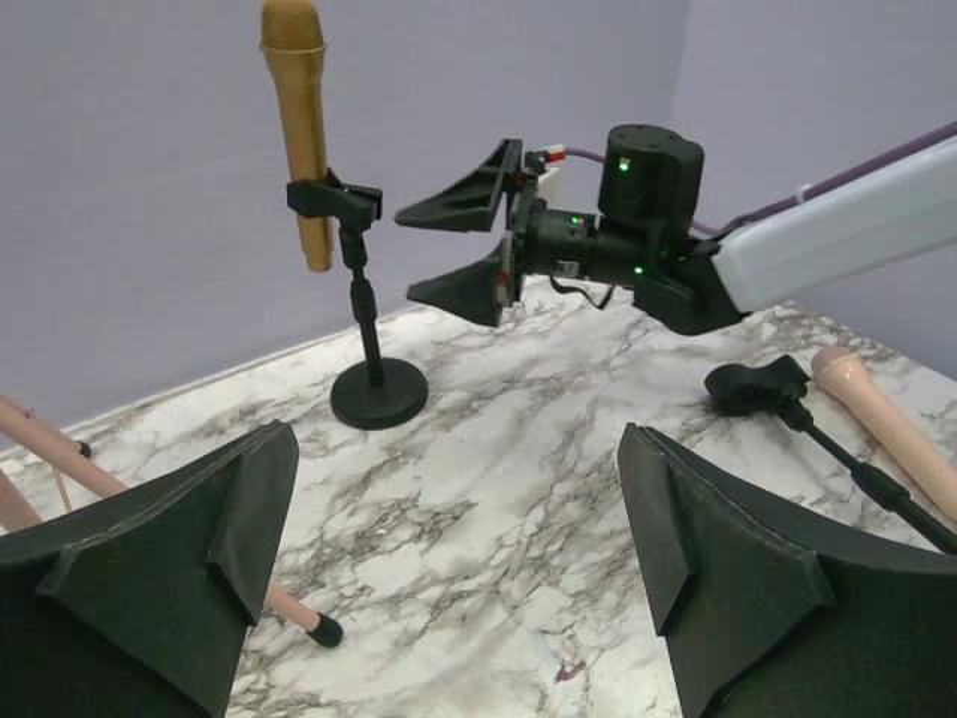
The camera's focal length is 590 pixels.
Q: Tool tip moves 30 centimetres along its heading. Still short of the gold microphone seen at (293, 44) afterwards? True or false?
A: True
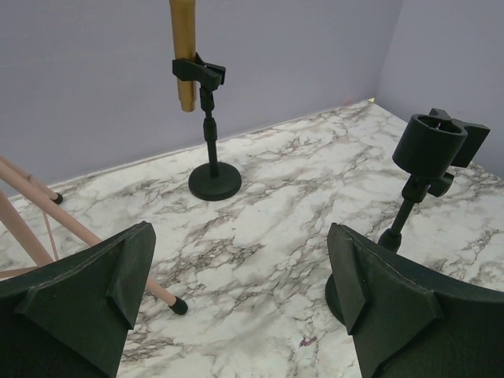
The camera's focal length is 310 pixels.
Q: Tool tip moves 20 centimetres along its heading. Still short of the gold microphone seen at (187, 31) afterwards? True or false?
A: True
